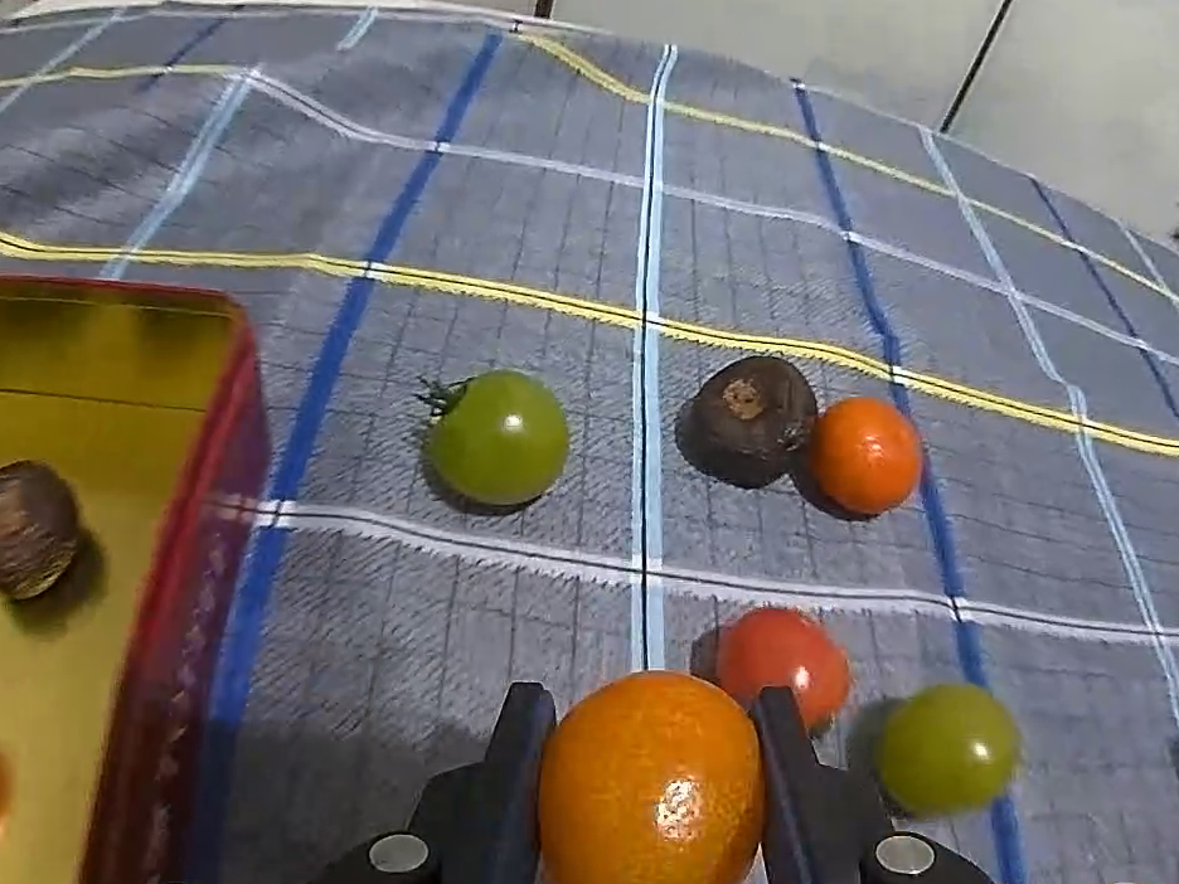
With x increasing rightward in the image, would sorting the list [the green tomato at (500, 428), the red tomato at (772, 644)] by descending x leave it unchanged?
No
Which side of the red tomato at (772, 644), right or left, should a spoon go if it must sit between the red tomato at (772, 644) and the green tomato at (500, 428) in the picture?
Left
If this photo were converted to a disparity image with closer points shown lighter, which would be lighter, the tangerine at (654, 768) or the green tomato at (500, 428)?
The tangerine
